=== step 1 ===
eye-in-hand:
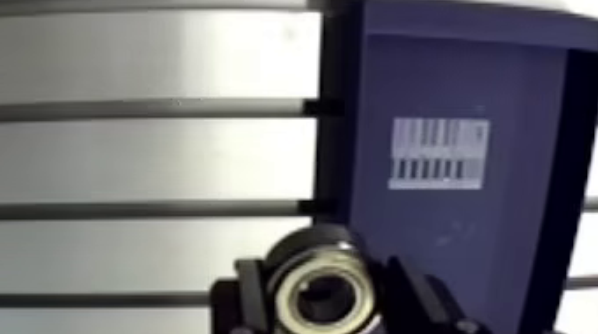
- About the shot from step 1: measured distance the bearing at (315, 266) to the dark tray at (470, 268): 8.0 in
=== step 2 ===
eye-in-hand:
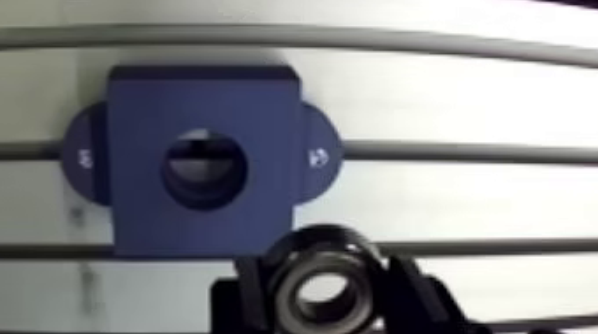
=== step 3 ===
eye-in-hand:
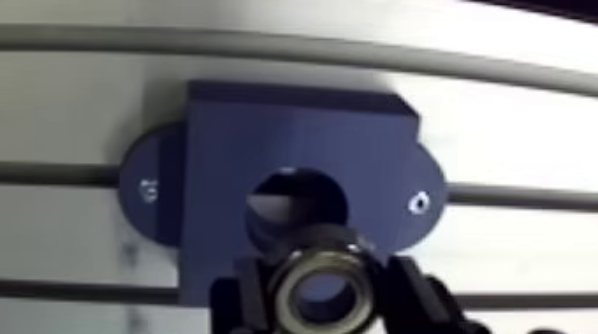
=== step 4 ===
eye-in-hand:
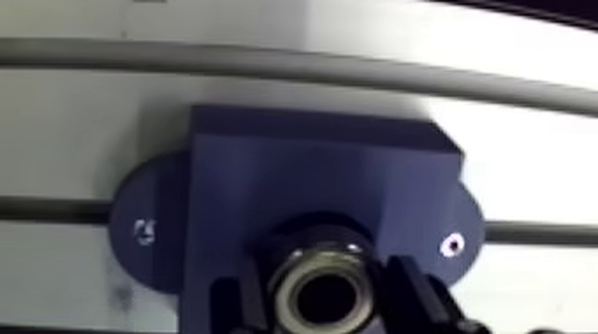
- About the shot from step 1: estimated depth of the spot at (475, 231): 13.6 in
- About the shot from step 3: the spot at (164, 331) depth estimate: 10.3 in
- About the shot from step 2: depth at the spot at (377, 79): 11.4 in
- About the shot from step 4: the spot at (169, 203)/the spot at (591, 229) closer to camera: The spot at (169, 203)
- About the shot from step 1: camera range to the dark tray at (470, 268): 13.9 in
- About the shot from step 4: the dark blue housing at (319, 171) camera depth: 7.1 in
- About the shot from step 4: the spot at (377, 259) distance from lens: 7.0 in
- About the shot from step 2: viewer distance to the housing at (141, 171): 10.2 in
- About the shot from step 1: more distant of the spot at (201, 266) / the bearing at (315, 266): The spot at (201, 266)
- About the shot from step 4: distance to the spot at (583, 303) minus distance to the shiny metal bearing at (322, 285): 2.8 in
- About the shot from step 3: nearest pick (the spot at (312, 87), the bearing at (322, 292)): The bearing at (322, 292)
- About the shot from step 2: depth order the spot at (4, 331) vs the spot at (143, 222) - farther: The spot at (4, 331)
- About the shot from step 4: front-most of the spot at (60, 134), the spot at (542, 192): The spot at (60, 134)
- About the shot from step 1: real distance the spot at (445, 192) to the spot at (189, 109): 5.2 in
